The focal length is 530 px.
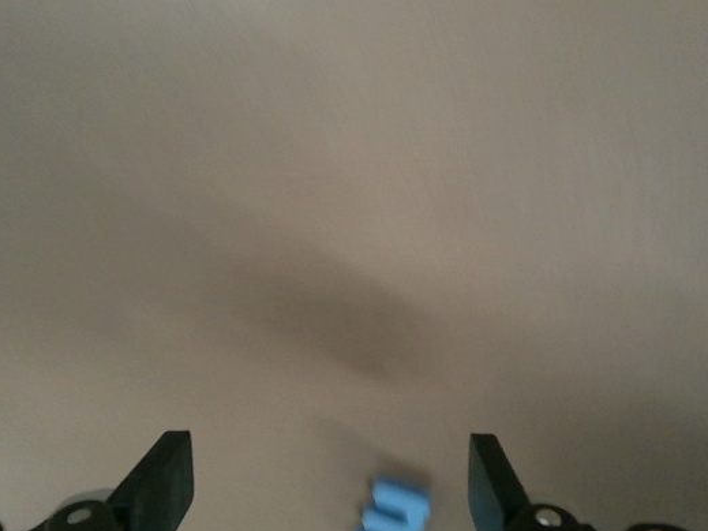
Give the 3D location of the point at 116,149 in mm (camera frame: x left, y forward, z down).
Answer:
(90, 201, -44)

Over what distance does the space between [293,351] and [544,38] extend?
14.6cm

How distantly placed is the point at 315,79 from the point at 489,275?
3.73 inches

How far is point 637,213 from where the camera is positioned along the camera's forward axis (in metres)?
0.186

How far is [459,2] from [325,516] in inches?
8.27

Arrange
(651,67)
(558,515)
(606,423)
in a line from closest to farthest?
(558,515) → (651,67) → (606,423)

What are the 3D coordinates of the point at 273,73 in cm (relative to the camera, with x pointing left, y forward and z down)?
(2.9, 18.8, -6.8)

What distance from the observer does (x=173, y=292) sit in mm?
212

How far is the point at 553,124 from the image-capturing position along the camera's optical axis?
182 millimetres

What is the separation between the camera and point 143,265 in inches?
8.29

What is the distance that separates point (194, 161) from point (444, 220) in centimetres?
9.5

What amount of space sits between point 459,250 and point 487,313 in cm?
2.7

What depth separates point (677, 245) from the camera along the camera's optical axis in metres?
0.187

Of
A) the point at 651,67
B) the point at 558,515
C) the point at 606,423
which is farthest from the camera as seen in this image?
the point at 606,423

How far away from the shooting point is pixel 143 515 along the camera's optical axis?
12.1cm

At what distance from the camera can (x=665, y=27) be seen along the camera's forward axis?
0.172m

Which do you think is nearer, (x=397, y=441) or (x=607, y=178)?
(x=607, y=178)

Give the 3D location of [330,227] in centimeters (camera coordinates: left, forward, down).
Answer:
(0.9, 19.9, -1.4)

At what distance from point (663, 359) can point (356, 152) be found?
5.50 inches

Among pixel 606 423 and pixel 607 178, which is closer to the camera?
pixel 607 178

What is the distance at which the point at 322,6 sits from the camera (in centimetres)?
18.1

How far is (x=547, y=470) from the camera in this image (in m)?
0.213

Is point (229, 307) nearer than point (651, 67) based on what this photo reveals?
No
